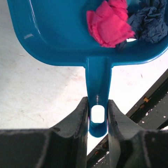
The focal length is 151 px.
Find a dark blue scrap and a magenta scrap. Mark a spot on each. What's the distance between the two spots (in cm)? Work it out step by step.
Dark blue scrap: at (150, 19), depth ~ 10.8 cm
Magenta scrap: at (110, 22), depth ~ 10.6 cm
Gap in the image plane ~ 2.9 cm
Depth gap = 10.8 - 10.6 = 0.2 cm
Straight-line distance = sqrt(gap in the image plane**2 + depth gap**2) = sqrt(2.9**2 + 0.2**2) = 2.9 cm
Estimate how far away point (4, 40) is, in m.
0.202
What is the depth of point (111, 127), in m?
0.081
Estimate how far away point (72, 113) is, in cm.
10.4
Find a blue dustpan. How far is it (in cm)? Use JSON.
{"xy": [57, 31], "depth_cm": 12.1}
